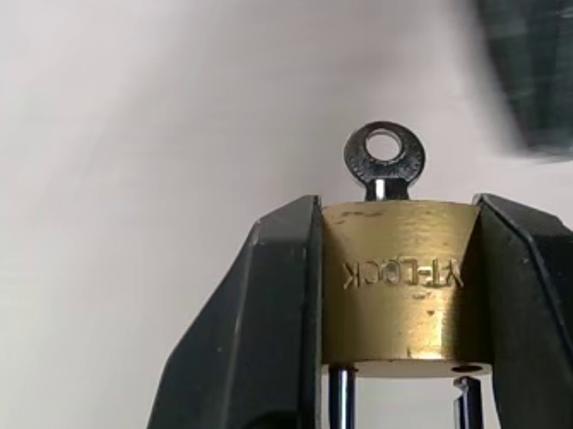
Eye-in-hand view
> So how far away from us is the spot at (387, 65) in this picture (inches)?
10.1 in.
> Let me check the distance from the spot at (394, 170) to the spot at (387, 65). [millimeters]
160 mm.
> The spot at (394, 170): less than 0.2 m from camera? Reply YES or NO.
YES.
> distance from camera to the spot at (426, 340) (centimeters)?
8.8 cm.
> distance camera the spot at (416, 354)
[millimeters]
87 mm.
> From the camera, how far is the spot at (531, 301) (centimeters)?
7.5 cm.
